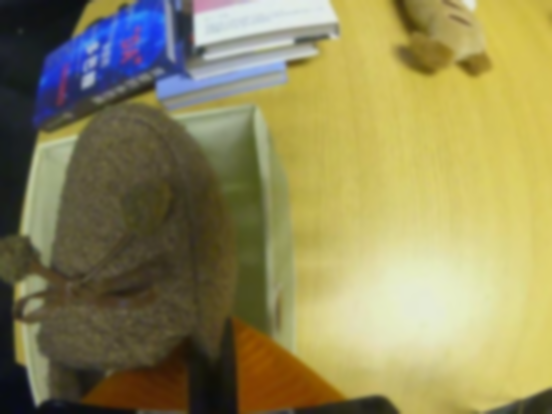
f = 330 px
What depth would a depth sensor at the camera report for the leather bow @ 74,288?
11.0 centimeters
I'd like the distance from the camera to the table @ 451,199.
34.2 centimeters
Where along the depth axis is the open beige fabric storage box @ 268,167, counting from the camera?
19.6 centimeters
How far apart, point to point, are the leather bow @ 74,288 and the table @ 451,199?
36.4 centimeters
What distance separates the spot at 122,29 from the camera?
37.5 centimeters
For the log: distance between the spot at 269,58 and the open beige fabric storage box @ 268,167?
23.2 centimeters
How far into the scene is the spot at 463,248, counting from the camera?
33.0 centimeters
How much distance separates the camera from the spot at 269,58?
35.4 centimeters
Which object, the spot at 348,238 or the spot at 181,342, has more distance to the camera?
the spot at 348,238
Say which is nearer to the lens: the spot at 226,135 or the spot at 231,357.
the spot at 231,357
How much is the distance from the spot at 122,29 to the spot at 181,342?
47.3 centimeters
